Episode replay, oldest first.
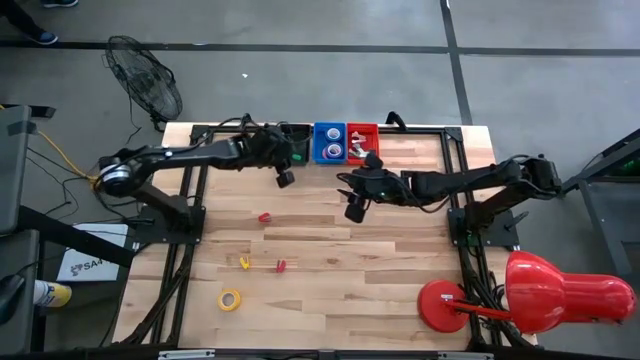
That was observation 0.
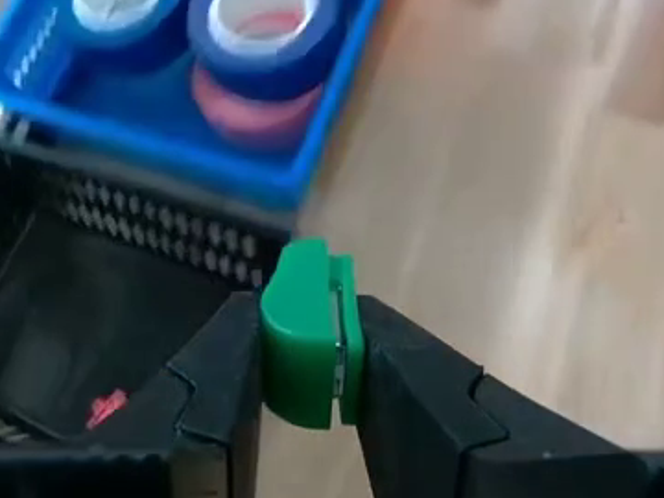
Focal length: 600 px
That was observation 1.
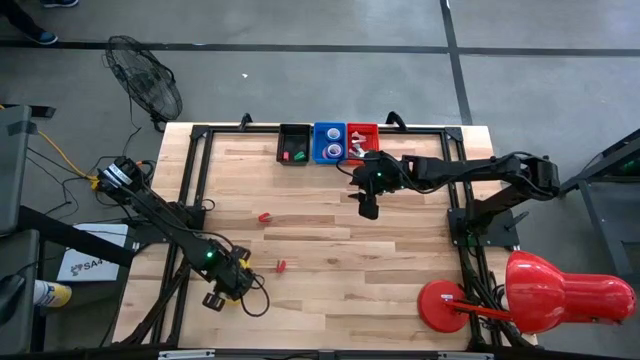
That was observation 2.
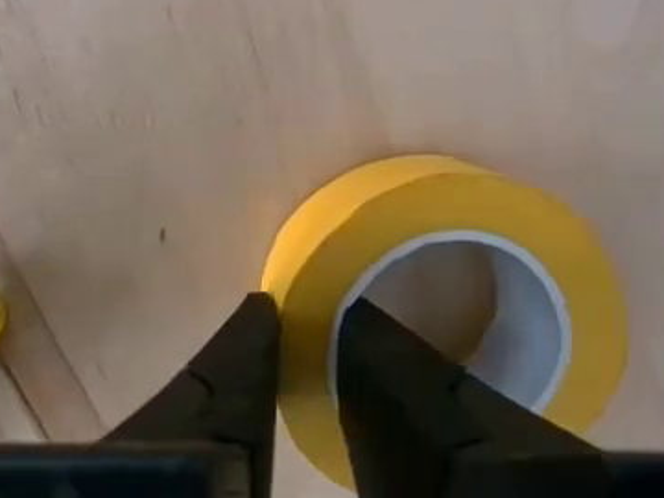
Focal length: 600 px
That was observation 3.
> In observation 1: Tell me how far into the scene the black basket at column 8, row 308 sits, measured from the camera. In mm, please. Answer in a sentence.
Along the camera's viewing axis, the black basket at column 8, row 308 is 249 millimeters out.
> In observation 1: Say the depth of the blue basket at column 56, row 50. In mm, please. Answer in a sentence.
The depth of the blue basket at column 56, row 50 is 257 millimeters.
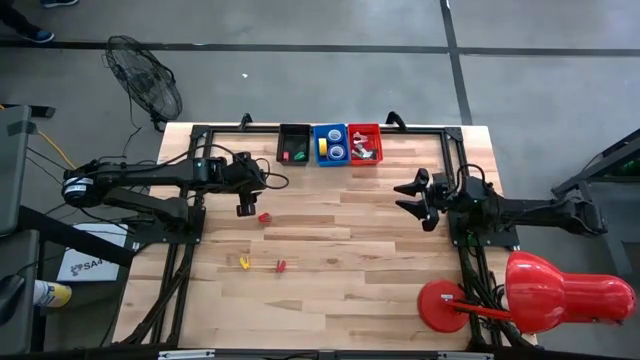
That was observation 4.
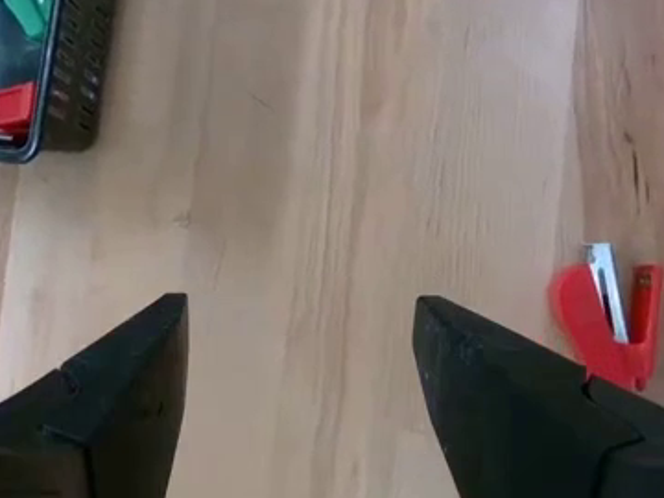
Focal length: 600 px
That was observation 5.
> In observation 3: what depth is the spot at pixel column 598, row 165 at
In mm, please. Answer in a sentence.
From the lens, the spot at pixel column 598, row 165 is about 139 millimeters away.
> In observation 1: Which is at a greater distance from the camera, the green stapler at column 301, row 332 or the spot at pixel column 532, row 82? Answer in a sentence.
Of the green stapler at column 301, row 332 and the spot at pixel column 532, row 82, the camera is farther from the spot at pixel column 532, row 82.
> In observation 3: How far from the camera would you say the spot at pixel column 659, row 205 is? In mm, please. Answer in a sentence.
The range from the camera to the spot at pixel column 659, row 205 is 146 millimeters.
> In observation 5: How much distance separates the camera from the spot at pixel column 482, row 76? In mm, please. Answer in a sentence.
The spot at pixel column 482, row 76 lies at roughly 215 millimeters from the camera.
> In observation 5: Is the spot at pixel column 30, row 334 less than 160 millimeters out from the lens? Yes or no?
no
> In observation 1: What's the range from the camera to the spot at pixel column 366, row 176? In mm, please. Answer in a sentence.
The distance from the camera to the spot at pixel column 366, row 176 is 260 millimeters.
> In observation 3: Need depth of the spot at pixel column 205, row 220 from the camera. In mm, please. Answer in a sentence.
The spot at pixel column 205, row 220 lies at roughly 116 millimeters from the camera.
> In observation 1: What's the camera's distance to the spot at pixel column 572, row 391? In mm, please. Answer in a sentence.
The camera is separated from the spot at pixel column 572, row 391 by 224 millimeters.
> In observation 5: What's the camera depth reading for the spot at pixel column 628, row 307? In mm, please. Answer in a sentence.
From the look of it, the spot at pixel column 628, row 307 is 196 millimeters from the camera.
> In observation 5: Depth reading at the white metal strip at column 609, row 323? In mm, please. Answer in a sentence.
Seen from the camera, the white metal strip at column 609, row 323 lies at a depth of 191 millimeters.
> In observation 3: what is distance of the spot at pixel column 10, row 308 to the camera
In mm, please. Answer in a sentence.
The depth of the spot at pixel column 10, row 308 is 109 millimeters.
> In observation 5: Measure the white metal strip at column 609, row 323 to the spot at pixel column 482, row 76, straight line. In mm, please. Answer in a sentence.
Taking depth into account, the white metal strip at column 609, row 323 and the spot at pixel column 482, row 76 are 91 millimeters apart.
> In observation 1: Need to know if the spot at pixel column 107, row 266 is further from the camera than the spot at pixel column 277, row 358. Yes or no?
yes
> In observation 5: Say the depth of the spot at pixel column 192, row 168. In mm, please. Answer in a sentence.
The distance from the camera to the spot at pixel column 192, row 168 is 236 millimeters.
